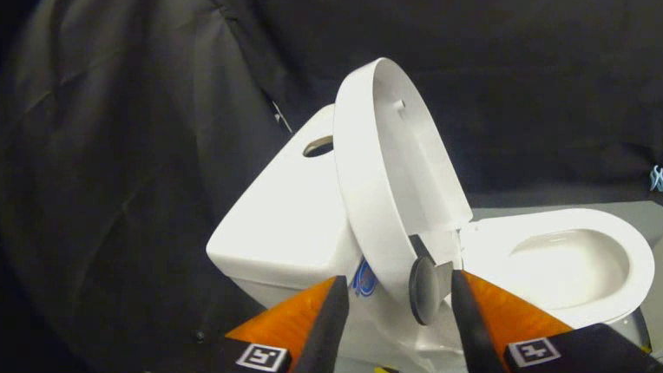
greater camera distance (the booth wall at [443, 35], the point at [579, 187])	the point at [579, 187]
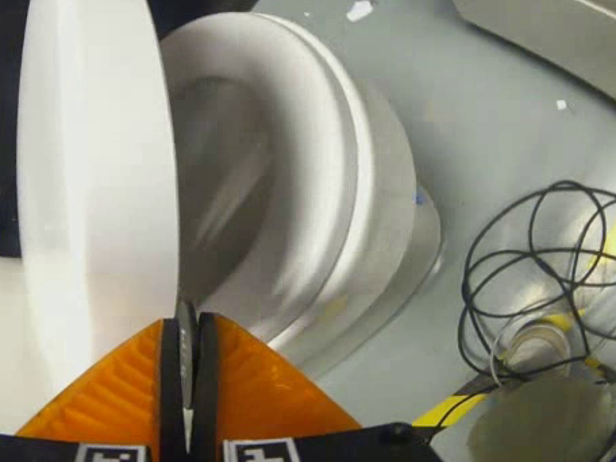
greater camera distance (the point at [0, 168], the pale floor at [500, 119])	the point at [0, 168]
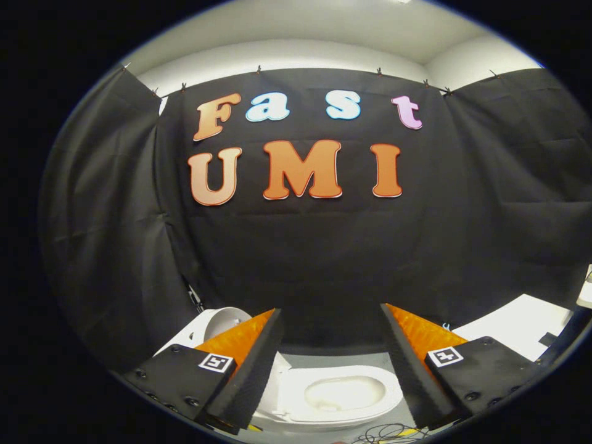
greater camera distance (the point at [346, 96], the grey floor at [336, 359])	the grey floor at [336, 359]
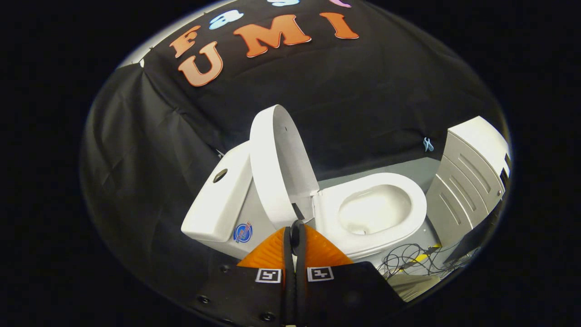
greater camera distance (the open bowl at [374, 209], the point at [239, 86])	the point at [239, 86]
